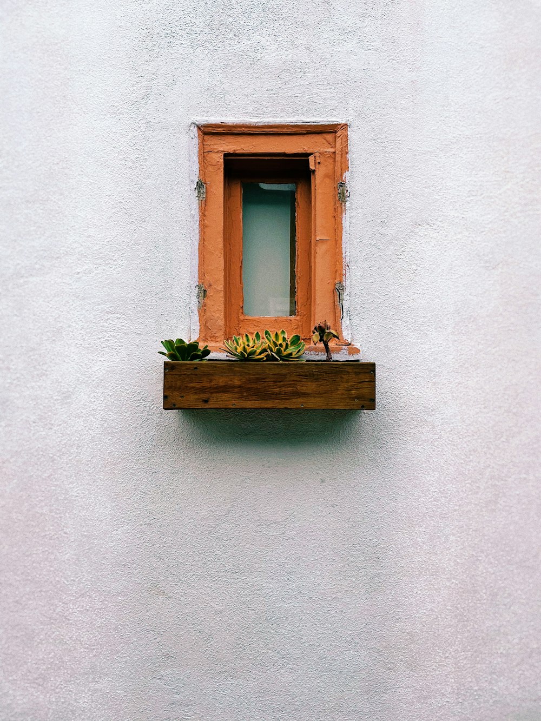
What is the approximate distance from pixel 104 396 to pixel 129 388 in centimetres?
10

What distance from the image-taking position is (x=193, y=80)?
2086 millimetres

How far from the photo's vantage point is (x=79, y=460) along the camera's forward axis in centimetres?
204

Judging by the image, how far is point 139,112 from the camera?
6.85ft

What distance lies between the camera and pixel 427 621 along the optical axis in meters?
1.99

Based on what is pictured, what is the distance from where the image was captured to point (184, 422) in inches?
80.3

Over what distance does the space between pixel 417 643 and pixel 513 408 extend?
34.9 inches

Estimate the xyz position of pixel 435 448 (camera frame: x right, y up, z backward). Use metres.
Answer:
(0.59, -0.31, -2.04)

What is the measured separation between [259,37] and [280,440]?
4.80ft

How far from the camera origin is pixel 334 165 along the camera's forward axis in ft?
6.87

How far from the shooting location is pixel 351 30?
210 cm

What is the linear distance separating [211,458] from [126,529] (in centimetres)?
38

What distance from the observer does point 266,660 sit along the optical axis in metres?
1.96

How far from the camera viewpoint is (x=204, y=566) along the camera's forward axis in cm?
199

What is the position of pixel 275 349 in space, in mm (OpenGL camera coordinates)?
(15, 36, -1902)

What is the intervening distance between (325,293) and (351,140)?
0.56 meters

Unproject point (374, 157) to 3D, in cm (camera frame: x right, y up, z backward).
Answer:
(38, 74, -208)

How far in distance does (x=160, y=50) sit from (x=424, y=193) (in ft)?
3.59
